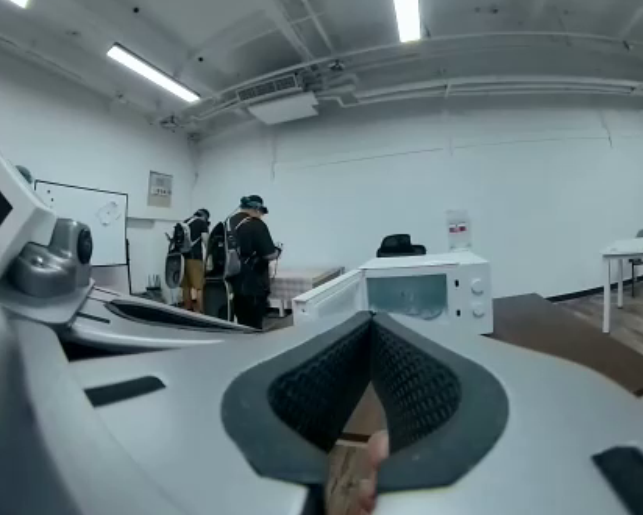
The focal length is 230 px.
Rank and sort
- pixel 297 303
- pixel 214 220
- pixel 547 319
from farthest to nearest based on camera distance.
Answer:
pixel 214 220
pixel 547 319
pixel 297 303

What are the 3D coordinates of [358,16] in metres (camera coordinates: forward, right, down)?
(1.776, 0.263, -2.672)

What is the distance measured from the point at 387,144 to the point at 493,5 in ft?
7.642

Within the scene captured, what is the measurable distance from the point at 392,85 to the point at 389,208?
1.512 meters

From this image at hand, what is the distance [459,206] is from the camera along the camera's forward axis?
2.462 meters

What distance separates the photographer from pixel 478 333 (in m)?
0.659

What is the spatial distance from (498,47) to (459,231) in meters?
2.372

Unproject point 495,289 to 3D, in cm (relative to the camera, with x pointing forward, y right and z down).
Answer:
(241.2, 206.1, 48.9)

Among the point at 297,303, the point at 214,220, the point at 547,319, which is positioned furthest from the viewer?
the point at 214,220

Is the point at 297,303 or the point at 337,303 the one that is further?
the point at 337,303

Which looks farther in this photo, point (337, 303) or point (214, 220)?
point (214, 220)

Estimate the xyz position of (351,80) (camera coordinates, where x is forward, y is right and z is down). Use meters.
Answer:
(2.300, 0.280, -2.098)

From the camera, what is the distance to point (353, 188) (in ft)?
9.790

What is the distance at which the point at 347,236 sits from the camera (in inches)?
121.13

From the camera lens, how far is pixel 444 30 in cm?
184.4

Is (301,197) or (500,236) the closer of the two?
(500,236)

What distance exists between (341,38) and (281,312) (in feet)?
12.435

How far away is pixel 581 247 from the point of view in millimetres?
1866

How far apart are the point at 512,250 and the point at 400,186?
5.359 ft

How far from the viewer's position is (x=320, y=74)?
243.4 centimetres

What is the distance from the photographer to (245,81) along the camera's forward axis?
2305mm

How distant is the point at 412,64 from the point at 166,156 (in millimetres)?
4188

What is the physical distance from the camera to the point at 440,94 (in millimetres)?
2068
